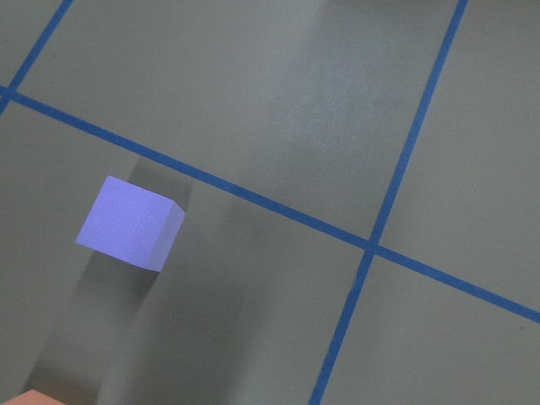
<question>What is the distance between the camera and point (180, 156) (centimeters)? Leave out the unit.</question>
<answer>39.6</answer>
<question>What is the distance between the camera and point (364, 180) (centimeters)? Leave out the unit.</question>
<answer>40.1</answer>
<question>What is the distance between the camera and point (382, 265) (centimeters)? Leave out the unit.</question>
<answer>38.4</answer>
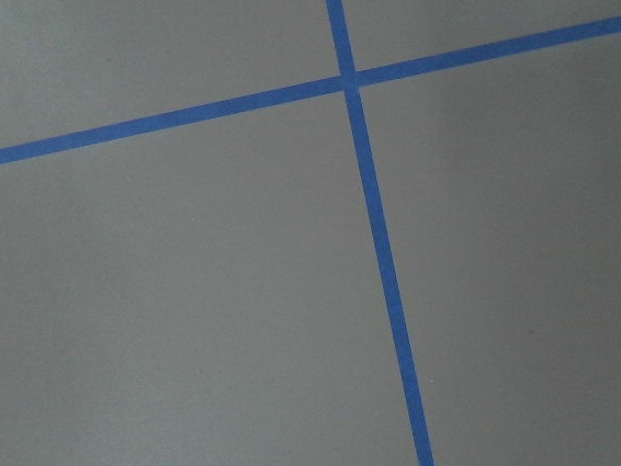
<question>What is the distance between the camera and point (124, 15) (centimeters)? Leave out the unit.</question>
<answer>33.0</answer>
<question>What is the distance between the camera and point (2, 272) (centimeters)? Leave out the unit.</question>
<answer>34.1</answer>
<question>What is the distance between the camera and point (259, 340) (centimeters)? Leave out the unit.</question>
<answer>33.5</answer>
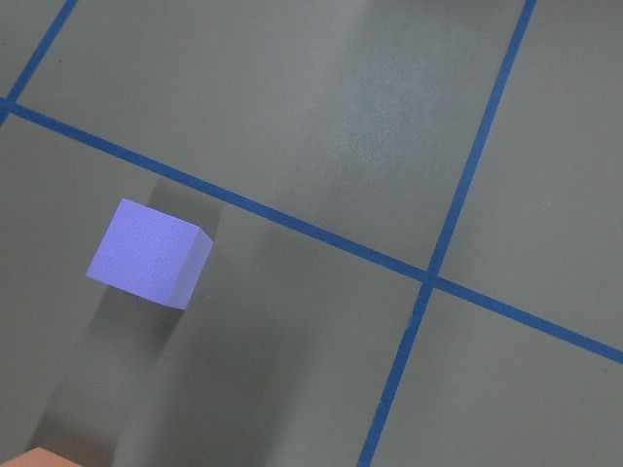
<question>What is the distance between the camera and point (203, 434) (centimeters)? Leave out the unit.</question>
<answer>35.2</answer>
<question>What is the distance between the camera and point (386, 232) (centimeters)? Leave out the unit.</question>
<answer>39.1</answer>
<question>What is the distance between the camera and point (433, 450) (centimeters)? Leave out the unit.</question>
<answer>35.7</answer>
